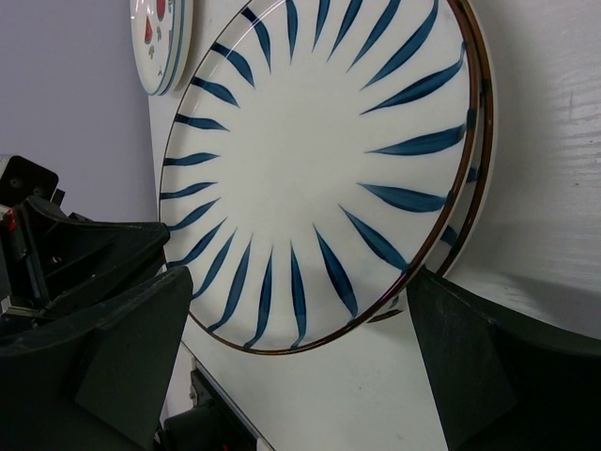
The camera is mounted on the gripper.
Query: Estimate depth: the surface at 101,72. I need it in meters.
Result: 0.596 meters
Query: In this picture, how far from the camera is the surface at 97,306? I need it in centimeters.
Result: 10.0 centimeters
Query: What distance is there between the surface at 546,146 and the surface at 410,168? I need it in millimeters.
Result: 47 millimeters
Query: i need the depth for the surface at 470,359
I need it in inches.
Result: 3.7 inches
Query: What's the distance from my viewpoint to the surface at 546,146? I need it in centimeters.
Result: 13.1 centimeters
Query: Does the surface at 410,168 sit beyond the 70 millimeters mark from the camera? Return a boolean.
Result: true
